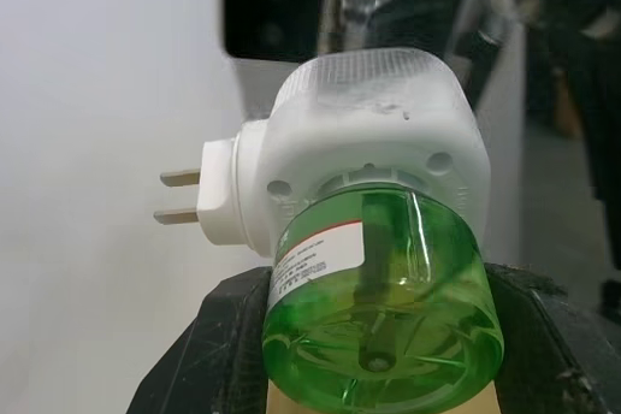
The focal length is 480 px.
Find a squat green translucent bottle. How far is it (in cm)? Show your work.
Position in the image: (380, 333)
Endpoints: (264, 334), (485, 276)
Apparent size = sqrt((485 - 264)**2 + (334 - 276)**2) = 228 px
Real size ~ 3.8 cm
Depth = focal length * real size / apparent size = 480 * 3.8 / 228 = 8.0 cm
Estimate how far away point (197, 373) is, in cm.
6.4
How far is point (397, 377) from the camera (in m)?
0.083
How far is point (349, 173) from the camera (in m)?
0.097
